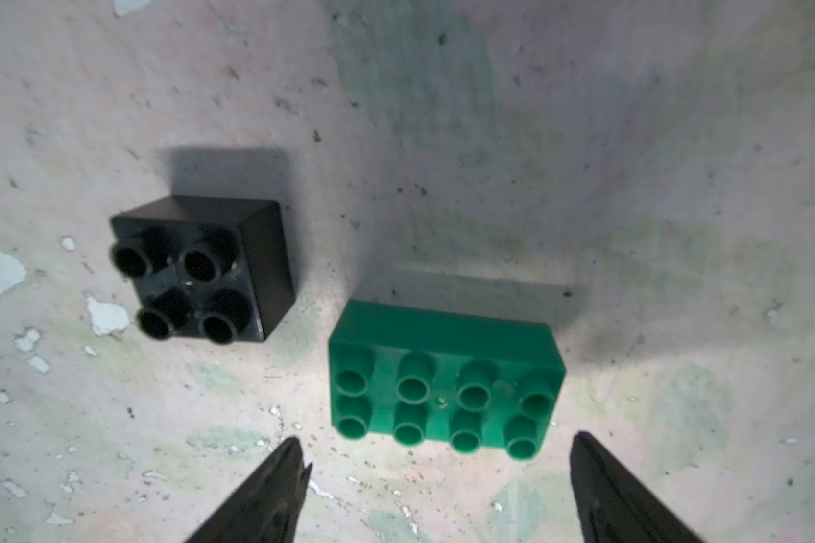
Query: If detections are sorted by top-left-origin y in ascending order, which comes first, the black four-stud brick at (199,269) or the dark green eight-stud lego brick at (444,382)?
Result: the black four-stud brick
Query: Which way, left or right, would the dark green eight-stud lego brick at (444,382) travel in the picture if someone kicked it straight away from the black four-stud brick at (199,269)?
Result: right
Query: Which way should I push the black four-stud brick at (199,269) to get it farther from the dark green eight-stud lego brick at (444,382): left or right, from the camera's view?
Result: left
